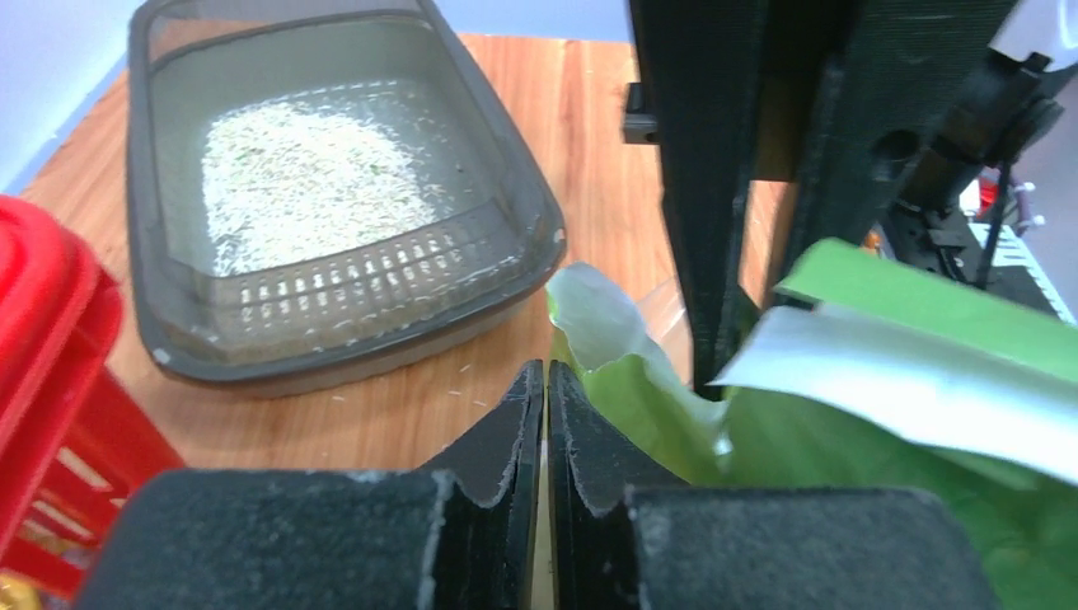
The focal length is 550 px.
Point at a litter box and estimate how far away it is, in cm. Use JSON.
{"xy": [346, 225], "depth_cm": 42.8}
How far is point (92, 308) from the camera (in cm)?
11.6
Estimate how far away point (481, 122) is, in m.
0.402
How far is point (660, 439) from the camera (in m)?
0.134
